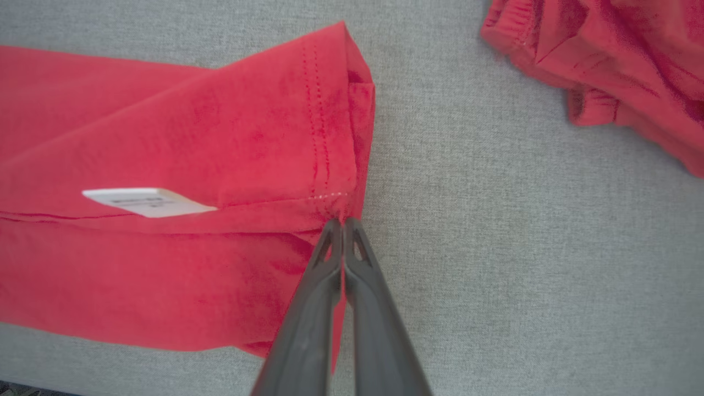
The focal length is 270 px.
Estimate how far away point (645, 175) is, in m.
0.144
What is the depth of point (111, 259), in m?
0.131
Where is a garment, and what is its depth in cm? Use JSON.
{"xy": [220, 137], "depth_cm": 11.5}
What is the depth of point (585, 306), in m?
0.144
